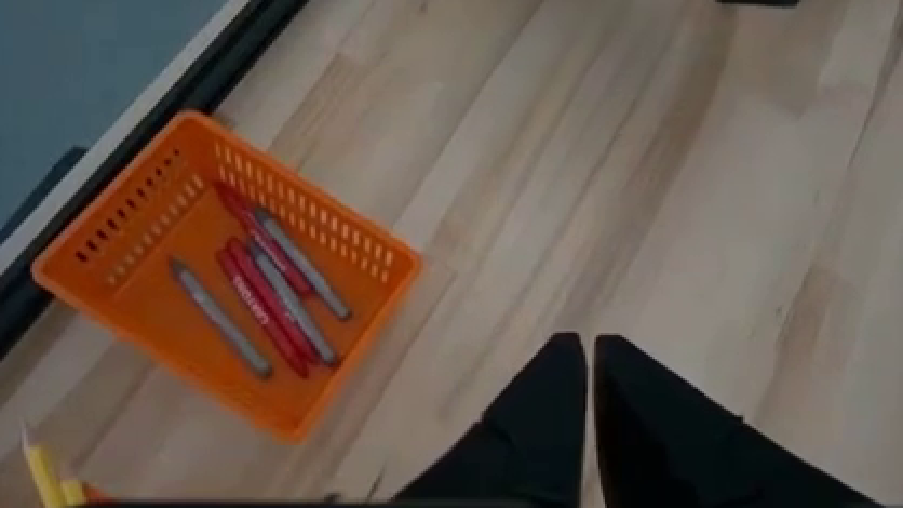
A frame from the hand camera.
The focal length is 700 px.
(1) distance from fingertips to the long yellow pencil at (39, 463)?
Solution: Approx. 29.0 cm.
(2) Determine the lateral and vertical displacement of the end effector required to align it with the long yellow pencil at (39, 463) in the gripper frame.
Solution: Left by 21.8 cm, down by 12.6 cm.
